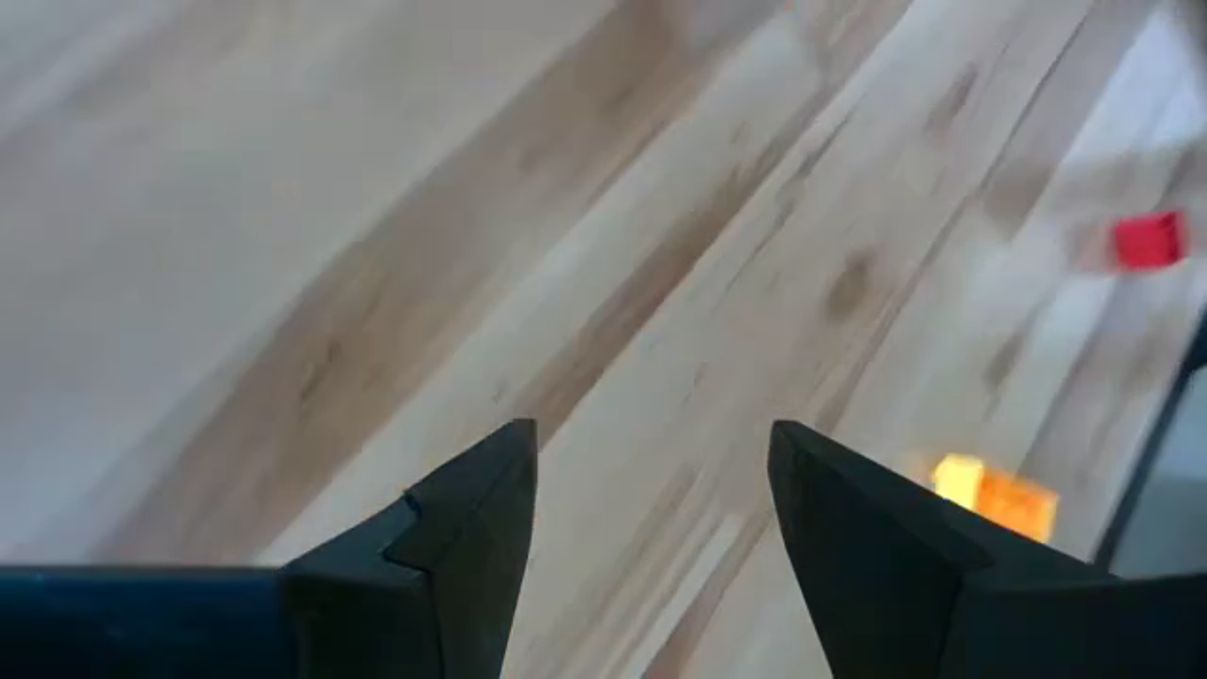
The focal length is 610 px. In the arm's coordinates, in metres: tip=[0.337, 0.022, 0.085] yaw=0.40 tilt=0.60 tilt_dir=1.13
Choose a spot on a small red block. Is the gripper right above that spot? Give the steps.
Small red block: at (1151, 234)
Where the gripper would land: (499, 413)
Error right in the picture ≈ 0.383 m
Error up in the picture ≈ 0.091 m
Picture right, in the arm's axes = (cos(yaw), sin(yaw)) = (cos(0.40), sin(0.40)) = (0.921, 0.389)
Picture up, in the arm's axes = (-sin(yaw), cos(yaw)) = (-0.389, 0.921)
Move = error right × picture right + error up × picture up = 0.383 × (0.921, 0.389) + 0.091 × (-0.389, 0.921) = (0.317, 0.233) m
Goal = tip + move = (0.337, 0.022) + (0.317, 0.233) = (0.654, 0.255) m
Distance to move = √(0.317² + 0.233²) = 0.393 m
Lined up (within 0.02 m)? 0.393 ≥ 0.02, so no
